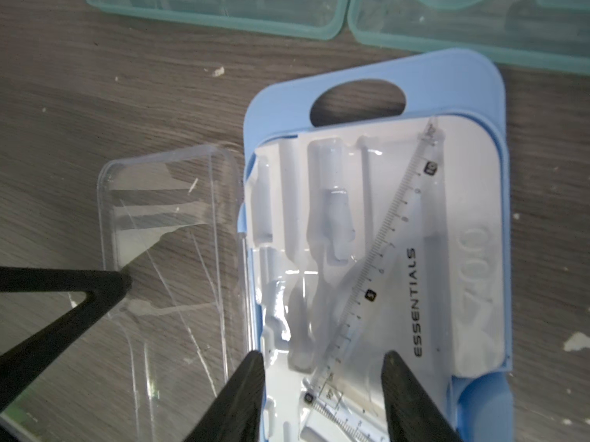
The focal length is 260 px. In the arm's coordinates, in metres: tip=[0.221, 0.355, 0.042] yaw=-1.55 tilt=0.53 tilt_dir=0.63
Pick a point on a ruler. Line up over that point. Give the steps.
Ruler: pixel (321, 395)
Where the gripper would land: (341, 348)
Error right in the image ≈ -0.008 m
Error up in the image ≈ -0.021 m
Image right, in the arm's axes = (cos(yaw), sin(yaw)) = (cos(-1.55), sin(-1.55)) = (0.021, -1.000)
Image up, in the arm's axes = (-sin(yaw), cos(yaw)) = (1.000, 0.021)
Move = error right × image right + error up × image up = -0.008 × (0.021, -1.000) + (-0.021) × (1.000, 0.021) = (-0.021, 0.008) m
Goal = tip + move = (0.221, 0.355) + (-0.021, 0.008) = (0.200, 0.363) m
Length of the move = √((-0.021)² + 0.008²) = 0.022 m
Lined up before moving (within 0.02 m)? 0.022 ≥ 0.02, so no
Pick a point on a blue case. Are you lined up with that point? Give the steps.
Blue case: pixel (449, 81)
Where the gripper would land: (341, 348)
Error right in the image ≈ 0.038 m
Error up in the image ≈ 0.093 m
Image right, in the arm's axes = (cos(yaw), sin(yaw)) = (cos(-1.55), sin(-1.55)) = (0.021, -1.000)
Image up, in the arm's axes = (-sin(yaw), cos(yaw)) = (1.000, 0.021)
Move = error right × image right + error up × image up = 0.038 × (0.021, -1.000) + 0.093 × (1.000, 0.021) = (0.094, -0.036) m
Goal = tip + move = (0.221, 0.355) + (0.094, -0.036) = (0.315, 0.319) m
Length of the move = √(0.094² + (-0.036)²) = 0.101 m
Lined up (within 0.02 m)? 0.101 ≥ 0.02, so no
